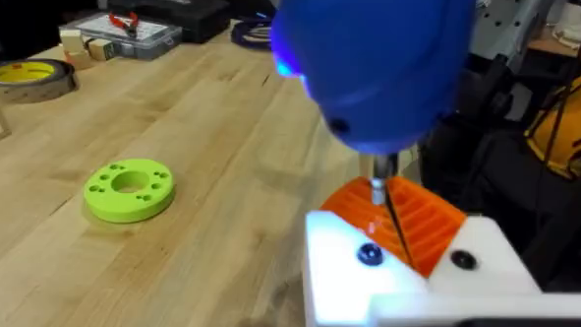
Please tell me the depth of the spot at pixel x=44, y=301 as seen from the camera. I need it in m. 0.287
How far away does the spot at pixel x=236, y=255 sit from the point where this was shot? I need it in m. 0.341
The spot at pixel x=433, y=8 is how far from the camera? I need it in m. 0.073
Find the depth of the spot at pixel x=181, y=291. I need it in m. 0.306
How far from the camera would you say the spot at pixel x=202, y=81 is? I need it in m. 0.641
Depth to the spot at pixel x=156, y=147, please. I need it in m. 0.469
